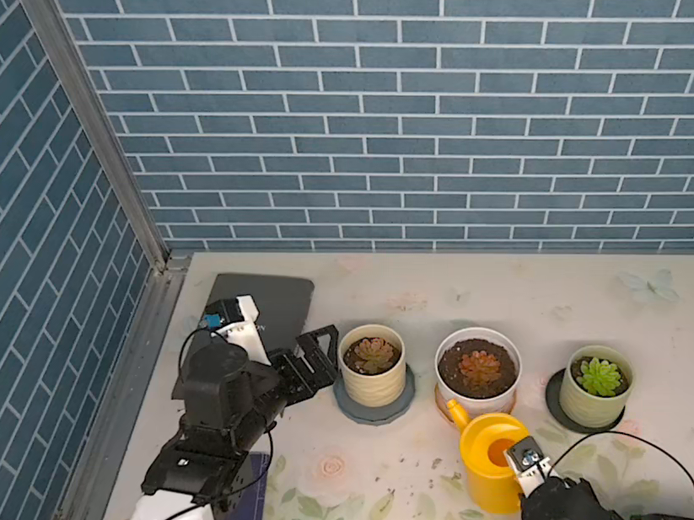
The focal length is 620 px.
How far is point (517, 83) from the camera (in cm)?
99.4
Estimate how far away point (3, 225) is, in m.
0.816
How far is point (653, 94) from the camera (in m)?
1.010
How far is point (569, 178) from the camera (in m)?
1.129
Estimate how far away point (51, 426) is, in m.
0.922
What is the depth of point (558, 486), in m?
0.620
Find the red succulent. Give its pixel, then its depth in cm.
(481, 367), 93.5 cm
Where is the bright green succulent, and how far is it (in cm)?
(600, 377), 94.7 cm
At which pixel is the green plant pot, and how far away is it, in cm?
(596, 382), 94.0 cm
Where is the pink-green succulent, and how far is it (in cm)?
(368, 355), 97.1 cm
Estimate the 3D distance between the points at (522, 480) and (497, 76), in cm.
62.5
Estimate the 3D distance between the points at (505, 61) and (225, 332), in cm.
60.0
